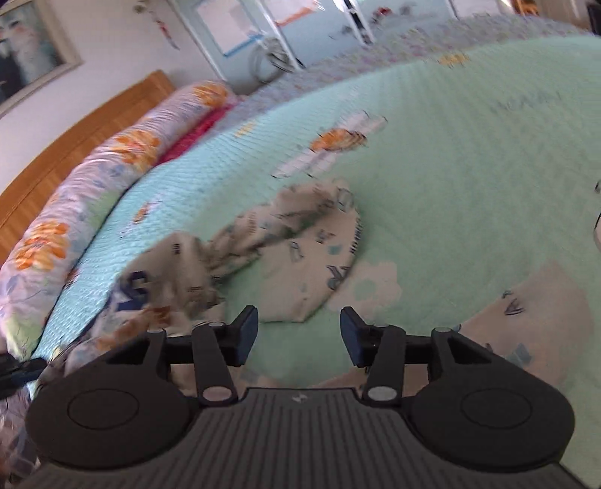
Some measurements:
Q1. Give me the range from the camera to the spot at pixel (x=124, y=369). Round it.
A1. around 6cm

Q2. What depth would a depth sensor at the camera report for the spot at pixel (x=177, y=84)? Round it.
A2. around 171cm

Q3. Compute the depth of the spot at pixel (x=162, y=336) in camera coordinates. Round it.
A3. around 8cm

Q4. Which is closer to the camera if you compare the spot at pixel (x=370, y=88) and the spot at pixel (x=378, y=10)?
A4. the spot at pixel (x=370, y=88)

